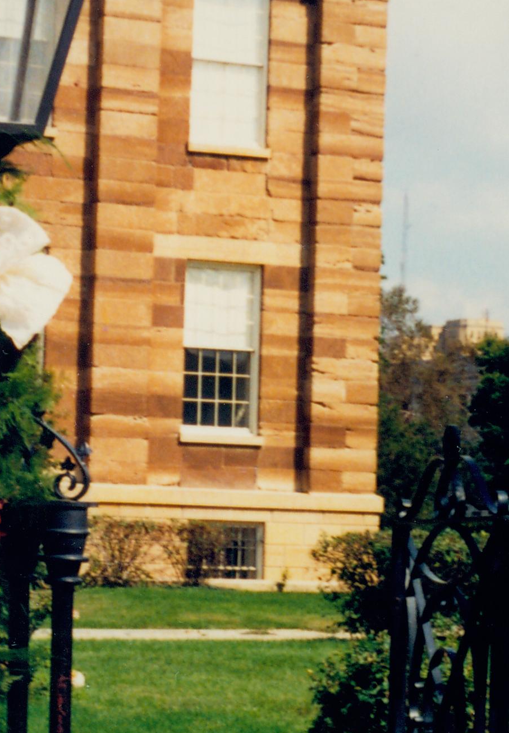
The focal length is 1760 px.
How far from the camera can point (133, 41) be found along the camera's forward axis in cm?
2459

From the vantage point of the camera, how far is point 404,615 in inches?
208

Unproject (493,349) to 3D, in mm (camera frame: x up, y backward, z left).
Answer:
(292, -31120, -4216)

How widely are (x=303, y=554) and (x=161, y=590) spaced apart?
10.1 ft

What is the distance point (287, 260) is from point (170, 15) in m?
3.83

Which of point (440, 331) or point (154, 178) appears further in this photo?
point (440, 331)

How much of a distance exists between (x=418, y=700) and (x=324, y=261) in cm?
2056

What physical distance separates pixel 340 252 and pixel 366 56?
2855 mm

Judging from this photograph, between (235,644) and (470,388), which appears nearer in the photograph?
(235,644)

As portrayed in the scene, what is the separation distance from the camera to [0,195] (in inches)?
180

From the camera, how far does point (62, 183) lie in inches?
966

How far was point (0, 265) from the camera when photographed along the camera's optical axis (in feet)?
14.5

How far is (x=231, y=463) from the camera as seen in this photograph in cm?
2512

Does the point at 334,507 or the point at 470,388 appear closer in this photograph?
the point at 334,507

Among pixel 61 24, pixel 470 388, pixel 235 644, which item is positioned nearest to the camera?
pixel 61 24

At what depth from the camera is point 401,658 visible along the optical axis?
5.26 metres

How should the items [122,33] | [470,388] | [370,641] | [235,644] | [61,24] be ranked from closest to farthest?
[61,24] < [370,641] < [235,644] < [122,33] < [470,388]

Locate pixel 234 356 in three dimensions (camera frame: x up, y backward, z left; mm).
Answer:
(149, -25624, 292)

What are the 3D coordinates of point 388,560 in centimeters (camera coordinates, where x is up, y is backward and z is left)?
(-96, -870, -66)

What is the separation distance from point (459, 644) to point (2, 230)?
175cm

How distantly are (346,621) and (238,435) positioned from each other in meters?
16.3

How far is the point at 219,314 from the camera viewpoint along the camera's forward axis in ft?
83.5

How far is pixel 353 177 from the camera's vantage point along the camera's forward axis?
25679 millimetres
